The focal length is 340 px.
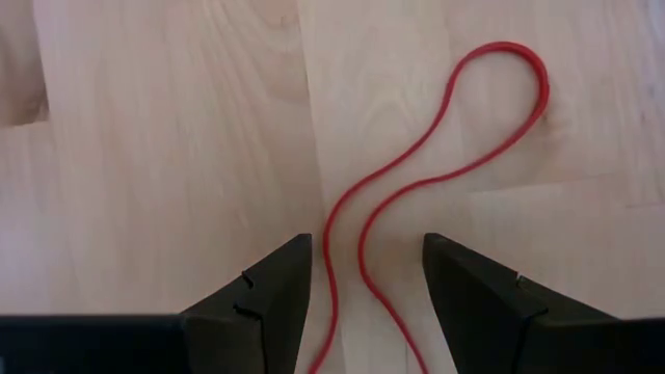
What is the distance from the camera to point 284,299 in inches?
2.81

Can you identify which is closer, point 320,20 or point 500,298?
point 500,298

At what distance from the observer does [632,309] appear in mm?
100

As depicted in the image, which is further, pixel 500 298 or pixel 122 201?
pixel 122 201

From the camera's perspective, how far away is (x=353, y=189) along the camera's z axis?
10.7 centimetres

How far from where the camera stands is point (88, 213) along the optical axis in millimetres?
118

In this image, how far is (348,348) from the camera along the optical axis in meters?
0.111

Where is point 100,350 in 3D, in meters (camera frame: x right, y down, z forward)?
(-0.025, 0.017, 0.036)

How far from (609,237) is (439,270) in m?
0.054

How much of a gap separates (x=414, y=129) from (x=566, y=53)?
4.8 cm

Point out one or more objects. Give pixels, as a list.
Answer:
- red rubber band [461, 171]

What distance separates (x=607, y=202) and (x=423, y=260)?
5.6cm

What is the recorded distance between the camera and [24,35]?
0.116 meters

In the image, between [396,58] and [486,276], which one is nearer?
[486,276]

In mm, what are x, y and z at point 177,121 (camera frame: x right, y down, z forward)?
(-53, -23, 112)

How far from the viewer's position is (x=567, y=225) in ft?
0.329

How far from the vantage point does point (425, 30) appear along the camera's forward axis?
10.1 cm

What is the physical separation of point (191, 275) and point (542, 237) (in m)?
0.114
